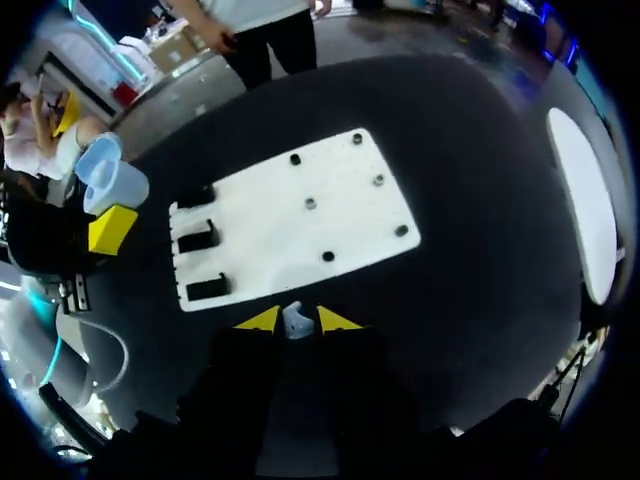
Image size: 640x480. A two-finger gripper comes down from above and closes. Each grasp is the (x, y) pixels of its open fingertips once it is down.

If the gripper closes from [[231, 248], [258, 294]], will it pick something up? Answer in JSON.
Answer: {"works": false, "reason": "slips"}

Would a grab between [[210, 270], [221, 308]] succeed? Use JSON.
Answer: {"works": true}

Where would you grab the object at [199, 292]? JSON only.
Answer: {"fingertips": [[211, 271], [220, 307]]}

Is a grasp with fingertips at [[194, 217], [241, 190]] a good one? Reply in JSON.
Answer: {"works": false, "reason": "slips"}

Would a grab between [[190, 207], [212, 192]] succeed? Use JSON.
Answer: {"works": false, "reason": "too_narrow"}

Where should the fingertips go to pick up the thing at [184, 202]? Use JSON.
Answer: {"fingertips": [[180, 212], [223, 187]]}

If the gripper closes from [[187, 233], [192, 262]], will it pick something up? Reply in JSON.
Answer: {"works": true}

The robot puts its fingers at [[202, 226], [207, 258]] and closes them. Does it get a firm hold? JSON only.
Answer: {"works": true}

